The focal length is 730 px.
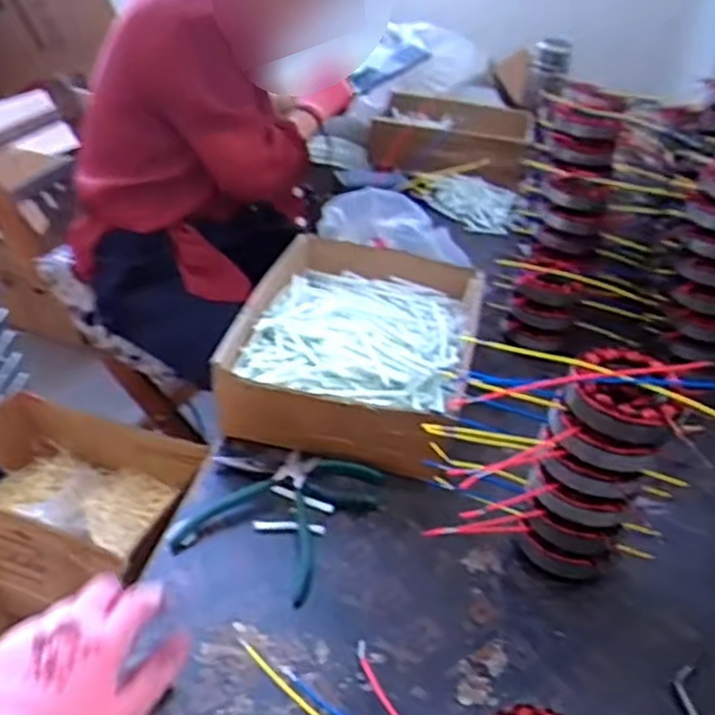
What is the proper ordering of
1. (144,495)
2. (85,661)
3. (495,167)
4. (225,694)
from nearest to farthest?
1. (85,661)
2. (225,694)
3. (144,495)
4. (495,167)

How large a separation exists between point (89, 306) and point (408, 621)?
31.19 inches

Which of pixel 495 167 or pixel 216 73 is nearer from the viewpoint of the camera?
pixel 216 73

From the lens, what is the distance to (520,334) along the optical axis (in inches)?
36.13

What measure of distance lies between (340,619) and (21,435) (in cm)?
83.7

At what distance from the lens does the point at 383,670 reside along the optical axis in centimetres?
53.9

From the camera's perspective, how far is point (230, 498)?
660mm

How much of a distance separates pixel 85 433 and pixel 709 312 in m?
0.94

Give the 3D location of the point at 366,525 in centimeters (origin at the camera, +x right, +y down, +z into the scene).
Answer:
(0.8, 15.3, 66.4)

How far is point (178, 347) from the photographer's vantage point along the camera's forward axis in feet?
3.77

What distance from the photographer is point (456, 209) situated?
125.4 centimetres

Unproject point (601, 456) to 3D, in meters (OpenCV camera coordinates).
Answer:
(0.181, 0.073, 0.543)

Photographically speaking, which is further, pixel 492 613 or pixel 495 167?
pixel 495 167

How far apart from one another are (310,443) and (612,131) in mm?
531

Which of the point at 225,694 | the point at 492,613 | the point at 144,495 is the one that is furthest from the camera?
the point at 144,495

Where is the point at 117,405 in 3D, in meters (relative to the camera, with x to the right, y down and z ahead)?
(-0.595, 0.118, 1.812)

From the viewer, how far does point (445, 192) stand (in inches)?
50.83

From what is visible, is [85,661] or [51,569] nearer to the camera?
[85,661]

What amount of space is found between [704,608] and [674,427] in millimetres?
186

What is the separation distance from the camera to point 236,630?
0.57 meters

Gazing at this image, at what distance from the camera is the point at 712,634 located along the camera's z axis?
0.59 m

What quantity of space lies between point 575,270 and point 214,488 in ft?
1.67

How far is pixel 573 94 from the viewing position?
3.345 feet
